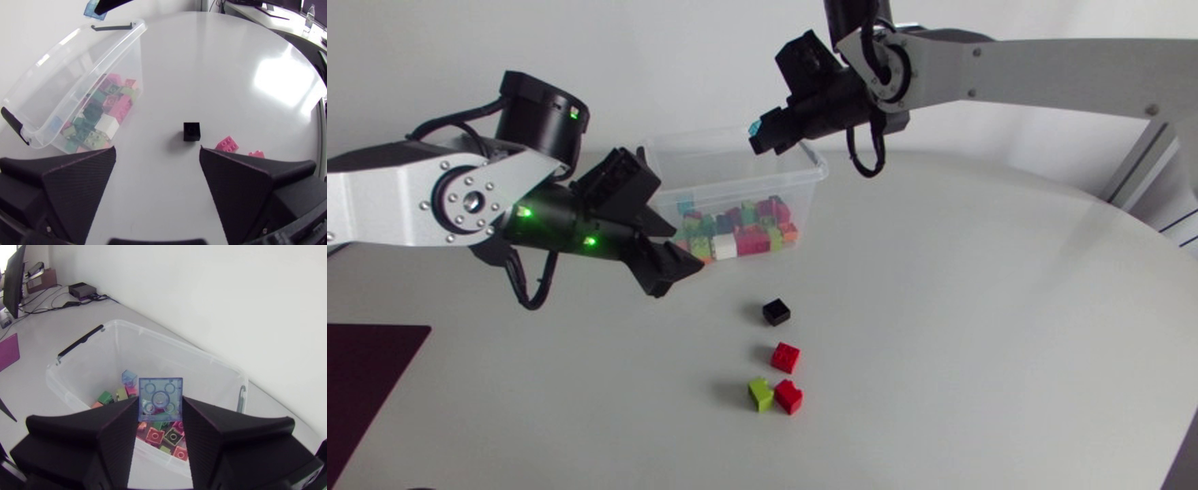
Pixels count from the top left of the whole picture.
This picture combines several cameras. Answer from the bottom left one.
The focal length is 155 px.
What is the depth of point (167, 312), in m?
0.609
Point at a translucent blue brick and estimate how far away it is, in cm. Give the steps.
Position in the image: (159, 397)
Endpoints: (160, 377), (160, 421)
Size in pixels = 421 - 377 = 44 px
True size ≈ 3.0 cm
Depth = focal length · true size / size in pixels = 155 · 3.0 / 44 = 10.6 cm
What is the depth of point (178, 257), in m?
0.450
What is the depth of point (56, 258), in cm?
123.7
